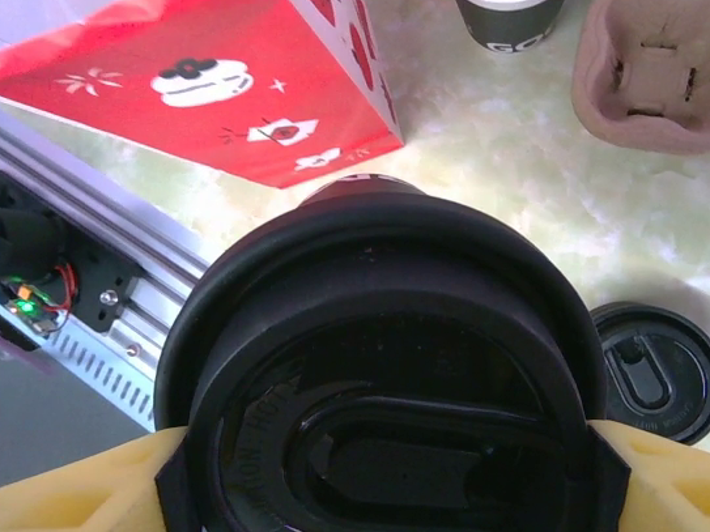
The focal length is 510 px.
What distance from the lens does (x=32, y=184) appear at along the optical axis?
0.495m

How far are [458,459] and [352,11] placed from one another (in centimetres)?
27.8

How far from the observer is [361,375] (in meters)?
0.081

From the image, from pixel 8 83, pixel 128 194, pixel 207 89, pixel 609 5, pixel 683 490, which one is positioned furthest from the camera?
pixel 128 194

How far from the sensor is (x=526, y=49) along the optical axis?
35.7 cm

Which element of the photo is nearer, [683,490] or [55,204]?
[683,490]

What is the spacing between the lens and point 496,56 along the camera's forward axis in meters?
0.369

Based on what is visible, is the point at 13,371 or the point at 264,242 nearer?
the point at 264,242

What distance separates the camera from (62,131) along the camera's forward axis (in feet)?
1.590

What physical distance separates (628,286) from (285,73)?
27.1 cm

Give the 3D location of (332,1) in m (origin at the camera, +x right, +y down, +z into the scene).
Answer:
(-0.010, -0.124, 0.236)

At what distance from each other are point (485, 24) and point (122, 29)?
23.4 centimetres

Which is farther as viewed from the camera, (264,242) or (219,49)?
(219,49)

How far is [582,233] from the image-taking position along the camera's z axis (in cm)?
35.2

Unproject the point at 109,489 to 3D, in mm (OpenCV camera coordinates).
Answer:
(-34, 31, 73)

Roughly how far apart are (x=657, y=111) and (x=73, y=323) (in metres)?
0.508

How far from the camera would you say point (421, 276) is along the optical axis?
0.077 metres

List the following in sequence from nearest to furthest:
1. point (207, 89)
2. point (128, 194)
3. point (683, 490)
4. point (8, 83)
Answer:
point (683, 490), point (8, 83), point (207, 89), point (128, 194)

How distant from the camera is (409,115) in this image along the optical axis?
388 millimetres

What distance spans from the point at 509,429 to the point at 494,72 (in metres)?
0.345

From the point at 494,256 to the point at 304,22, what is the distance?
0.444ft

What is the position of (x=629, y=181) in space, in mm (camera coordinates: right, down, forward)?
(192, -59, 342)

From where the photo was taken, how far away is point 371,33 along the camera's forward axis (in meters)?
0.371
